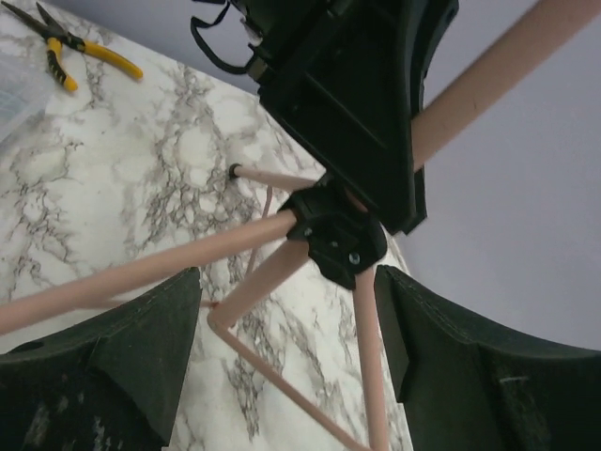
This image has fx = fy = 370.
Find the depth of the point at <247, 191>.
=> about 50.2cm
Tell me if the point at <420, 54> is beyond 8cm from the camera.
=> yep
What's the distance from my viewpoint to the point at <138, 194>?
=> about 39.2cm
Please compare the point at <436, 87> and the point at <137, 146> and say which is nearer to the camera.
=> the point at <137, 146>
From the camera, how far is the point at <260, 188>?
=> about 52.3cm
depth from camera for the point at <485, 192>
=> about 55.6cm
